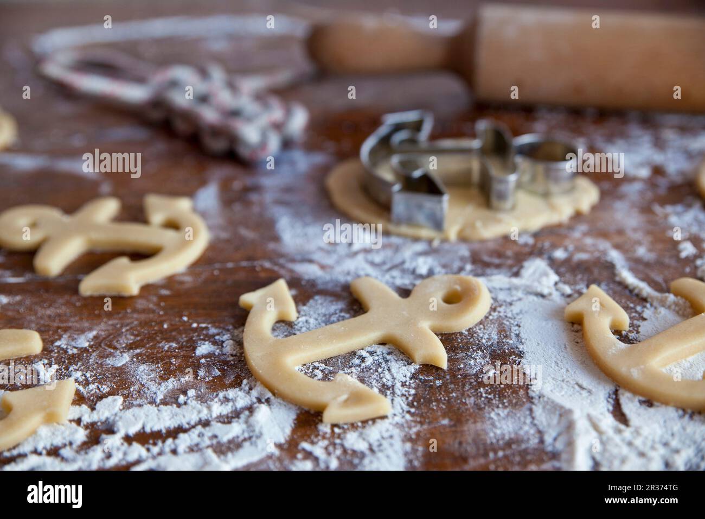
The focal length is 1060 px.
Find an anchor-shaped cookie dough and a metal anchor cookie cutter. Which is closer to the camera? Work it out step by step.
Anchor-shaped cookie dough: pixel (356, 335), depth ≈ 30.7 cm
Metal anchor cookie cutter: pixel (472, 167), depth ≈ 37.8 cm
Comparison: 30.7 < 37.8
Closer to the camera: anchor-shaped cookie dough
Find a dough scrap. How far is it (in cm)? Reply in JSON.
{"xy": [461, 208], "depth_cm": 36.6}
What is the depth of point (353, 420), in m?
0.286
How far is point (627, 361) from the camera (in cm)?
29.5
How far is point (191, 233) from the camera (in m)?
0.354
